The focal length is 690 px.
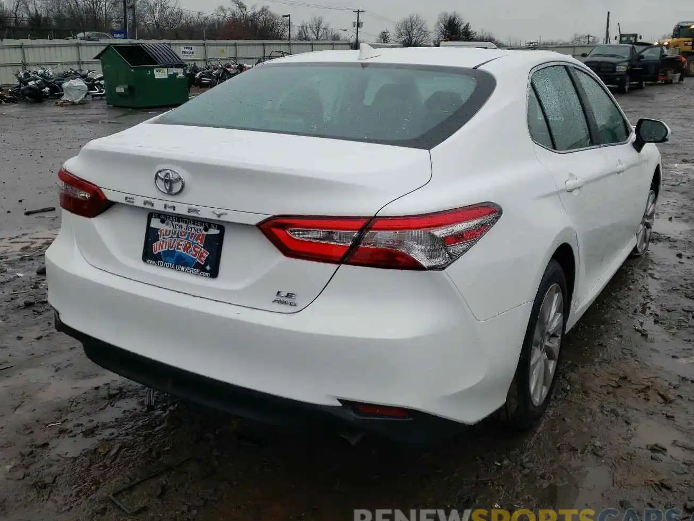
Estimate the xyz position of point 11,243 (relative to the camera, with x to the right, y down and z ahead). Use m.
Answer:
(-2.86, -0.15, 5.96)

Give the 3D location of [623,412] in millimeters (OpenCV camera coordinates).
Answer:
(1309, 718, 3237)

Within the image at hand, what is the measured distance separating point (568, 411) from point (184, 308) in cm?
191

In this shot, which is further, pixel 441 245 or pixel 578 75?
pixel 578 75

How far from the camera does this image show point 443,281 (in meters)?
2.17

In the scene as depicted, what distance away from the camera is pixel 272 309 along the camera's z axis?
2238mm

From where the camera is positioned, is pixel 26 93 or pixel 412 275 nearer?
pixel 412 275

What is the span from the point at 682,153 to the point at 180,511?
11.6 meters

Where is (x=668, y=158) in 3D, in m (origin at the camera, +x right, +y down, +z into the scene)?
(5.31, -1.68, 11.17)

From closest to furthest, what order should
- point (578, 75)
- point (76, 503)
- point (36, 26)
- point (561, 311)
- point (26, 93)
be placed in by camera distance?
point (76, 503) < point (561, 311) < point (578, 75) < point (26, 93) < point (36, 26)

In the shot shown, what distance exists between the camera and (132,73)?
67.5 feet

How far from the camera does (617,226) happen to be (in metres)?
4.07

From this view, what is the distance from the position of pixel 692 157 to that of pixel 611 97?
320 inches

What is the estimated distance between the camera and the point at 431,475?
2764 mm

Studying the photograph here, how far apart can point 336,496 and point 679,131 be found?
14.9m

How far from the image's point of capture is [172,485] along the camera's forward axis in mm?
2685

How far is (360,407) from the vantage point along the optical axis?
219cm

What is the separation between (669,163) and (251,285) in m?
10.1

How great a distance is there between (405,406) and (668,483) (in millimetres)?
1286

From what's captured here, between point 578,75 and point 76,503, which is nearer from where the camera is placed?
point 76,503

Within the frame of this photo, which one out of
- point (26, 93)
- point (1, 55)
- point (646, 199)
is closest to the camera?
point (646, 199)

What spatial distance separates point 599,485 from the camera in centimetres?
270

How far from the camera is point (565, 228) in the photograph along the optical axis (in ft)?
9.60
